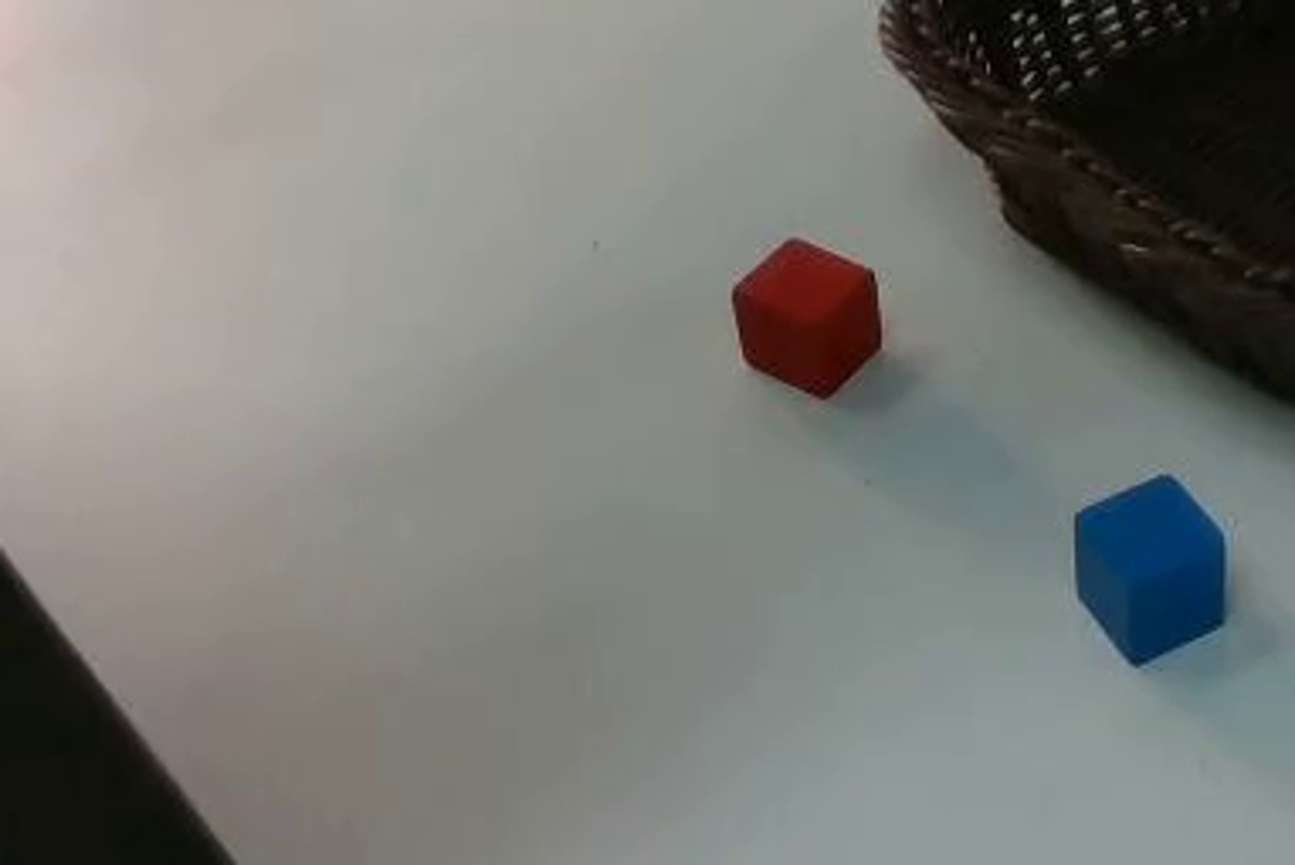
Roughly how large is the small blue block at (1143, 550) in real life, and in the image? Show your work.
Physical size ≈ 3.9 cm
Opposite edges: (1118, 496), (1186, 640)
Apparent size = √((1186 - 1118)² + (640 - 496)²) = 159 px
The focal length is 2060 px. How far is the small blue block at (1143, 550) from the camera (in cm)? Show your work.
Distance from the camera = focal length × physical size / apparent size = 2060 × 3.9 / 159 = 50.5 cm
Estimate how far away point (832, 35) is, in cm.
69.5
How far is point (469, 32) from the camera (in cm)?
70.8
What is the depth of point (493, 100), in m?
0.682
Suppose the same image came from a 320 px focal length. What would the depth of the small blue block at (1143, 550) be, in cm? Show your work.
Distance from the camera = focal length × physical size / apparent size = 320 × 3.9 / 159 = 7.8 cm
